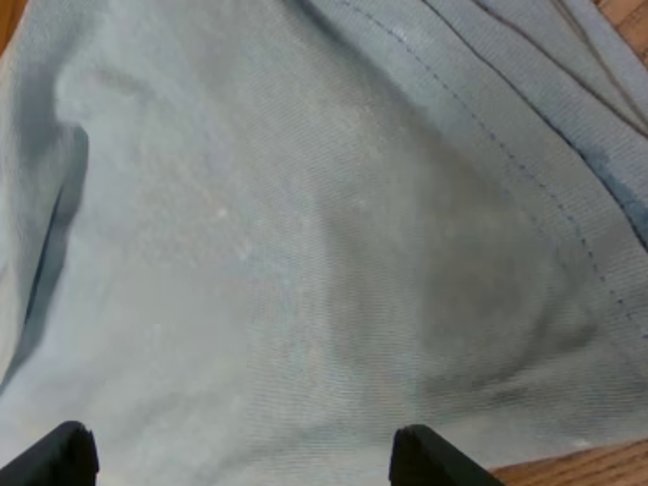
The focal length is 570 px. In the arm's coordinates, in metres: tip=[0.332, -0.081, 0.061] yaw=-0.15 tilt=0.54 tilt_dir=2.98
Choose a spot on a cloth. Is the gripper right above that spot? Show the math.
Cloth: at (338, 208)
Going straight down, the gripper lands at: (381, 283)
Gap right in the picture ≈ -0.014 m
Gap up in the picture ≈ 0.018 m
Picture right, in the arm's axes = (cos(yaw), sin(yaw)) = (cos(-0.15), sin(-0.15)) = (0.989, -0.149)
Picture up, in the arm's axes = (-sin(yaw), cos(yaw)) = (0.149, 0.989)
Move = gap right · picture right + gap up · picture up = -0.014 · (0.989, -0.149) + 0.018 · (0.149, 0.989) = (-0.011, 0.020) m
Goal = tip + move = (0.332, -0.081) + (-0.011, 0.020) = (0.321, -0.061) m
Distance to move = √((-0.011)² + 0.020²) = 0.023 m
Lined up (within 0.02 m)? 0.023 ≥ 0.02, so no
